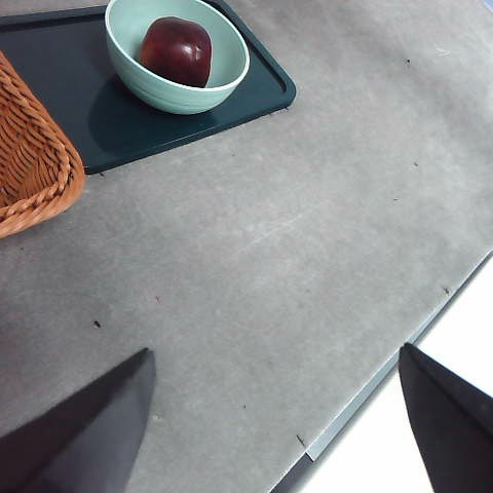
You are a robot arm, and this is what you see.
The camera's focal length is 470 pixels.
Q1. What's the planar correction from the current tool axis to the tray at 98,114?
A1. Left: 5.9 inches / up: 1.5 inches

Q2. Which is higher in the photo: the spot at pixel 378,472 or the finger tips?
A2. The finger tips

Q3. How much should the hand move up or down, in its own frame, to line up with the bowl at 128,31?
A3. Up: 4.1 inches

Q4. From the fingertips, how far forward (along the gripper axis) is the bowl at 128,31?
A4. ~13.5 inches

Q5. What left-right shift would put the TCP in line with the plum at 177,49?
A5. Left: 3.3 inches

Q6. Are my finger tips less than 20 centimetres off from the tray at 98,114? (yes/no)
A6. No

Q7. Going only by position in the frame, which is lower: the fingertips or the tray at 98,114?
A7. The fingertips

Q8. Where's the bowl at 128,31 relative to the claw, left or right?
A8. Left

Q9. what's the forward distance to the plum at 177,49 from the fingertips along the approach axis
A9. ~12.3 inches

